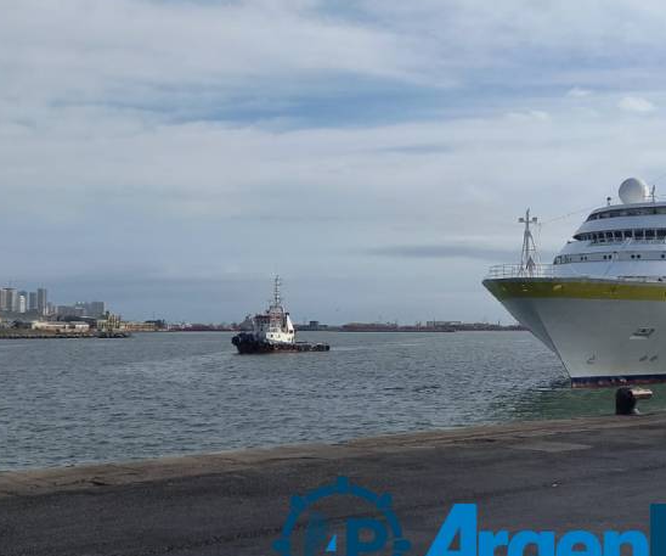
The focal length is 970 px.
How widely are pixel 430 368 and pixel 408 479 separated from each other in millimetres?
63370

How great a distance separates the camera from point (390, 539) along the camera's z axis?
781cm

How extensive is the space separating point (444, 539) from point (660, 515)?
2.27 m

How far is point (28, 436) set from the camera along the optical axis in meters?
31.4

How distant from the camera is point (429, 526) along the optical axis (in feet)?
27.3

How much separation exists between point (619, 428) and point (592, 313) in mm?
25171

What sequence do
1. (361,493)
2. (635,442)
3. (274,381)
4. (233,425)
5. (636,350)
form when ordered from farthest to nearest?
1. (274,381)
2. (636,350)
3. (233,425)
4. (635,442)
5. (361,493)

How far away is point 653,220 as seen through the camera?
156ft

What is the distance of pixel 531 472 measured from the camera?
1126 centimetres

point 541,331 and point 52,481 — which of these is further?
point 541,331

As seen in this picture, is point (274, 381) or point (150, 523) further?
point (274, 381)

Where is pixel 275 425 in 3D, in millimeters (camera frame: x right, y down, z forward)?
(-1967, 5036, 33352)

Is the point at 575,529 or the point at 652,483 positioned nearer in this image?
the point at 575,529

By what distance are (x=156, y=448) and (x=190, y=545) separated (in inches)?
818

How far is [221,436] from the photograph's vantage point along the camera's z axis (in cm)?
3045

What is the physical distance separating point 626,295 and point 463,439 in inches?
1123

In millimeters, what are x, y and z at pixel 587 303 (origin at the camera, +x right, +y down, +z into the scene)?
(10766, 1084, 40788)

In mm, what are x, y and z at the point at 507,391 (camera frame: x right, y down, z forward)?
(8736, 5663, 48441)

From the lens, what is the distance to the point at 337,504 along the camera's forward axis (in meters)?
9.27

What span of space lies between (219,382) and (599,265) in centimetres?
2476

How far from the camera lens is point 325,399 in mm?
44816

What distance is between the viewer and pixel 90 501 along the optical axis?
30.5 ft

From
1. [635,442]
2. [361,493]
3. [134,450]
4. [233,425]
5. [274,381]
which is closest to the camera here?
[361,493]
